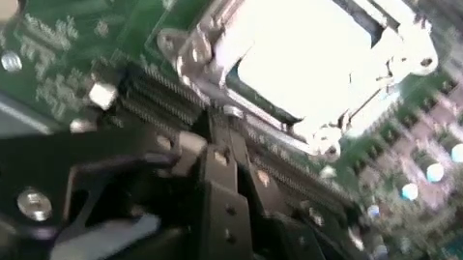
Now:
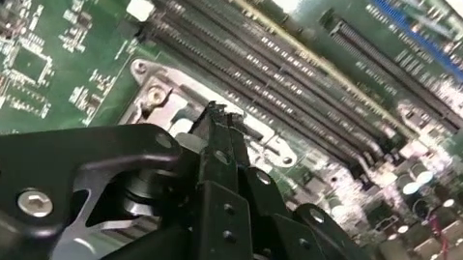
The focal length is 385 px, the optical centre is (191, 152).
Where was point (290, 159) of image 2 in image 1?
[430, 61]
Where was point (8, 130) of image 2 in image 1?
[60, 15]
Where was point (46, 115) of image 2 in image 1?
out of view
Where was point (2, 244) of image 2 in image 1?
on the gripper
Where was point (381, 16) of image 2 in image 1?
out of view
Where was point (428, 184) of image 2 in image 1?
out of view
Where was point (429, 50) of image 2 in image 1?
out of view
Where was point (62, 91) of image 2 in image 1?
out of view
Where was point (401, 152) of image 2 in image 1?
out of view
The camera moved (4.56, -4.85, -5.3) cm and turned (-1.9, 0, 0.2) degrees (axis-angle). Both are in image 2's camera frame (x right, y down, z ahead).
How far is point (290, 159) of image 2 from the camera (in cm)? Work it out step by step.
Same point in image 1: (430, 61)
Lens distortion: small
Corrected for the turn = (430, 61) rotated by (1.9, 0, -0.2) degrees = (432, 47)
Disparity in x = 432 - 290 = 142 px
Pixels from centre = 432 - 191 = 241 px
Depth = (focal length * move right - pixels from centre * move ahead) / disparity = (385 * 4.56 - 241 * (-5.3)) / 142 = (1755.6 - (-1277.3)) / 142 = 3032.9 / 142 = 21.4 cm
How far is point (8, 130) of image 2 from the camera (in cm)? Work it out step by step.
Same point in image 1: (60, 15)
Lens distortion: small
Corrected for the turn = (60, 15) rotated by (1.9, 0, -0.2) degrees = (58, 1)
Disparity in y = 1 - 130 = -129 px
Pixels from centre = 1 - 152 = -151 px
Depth = (focal length * move down - pixels from centre * move ahead) / disparity = (385 * (-4.85) - (-151) * (-5.3)) / (-129) = (-1867.25 - 800.3) / (-129) = -2667.55 / (-129) = 20.7 cm
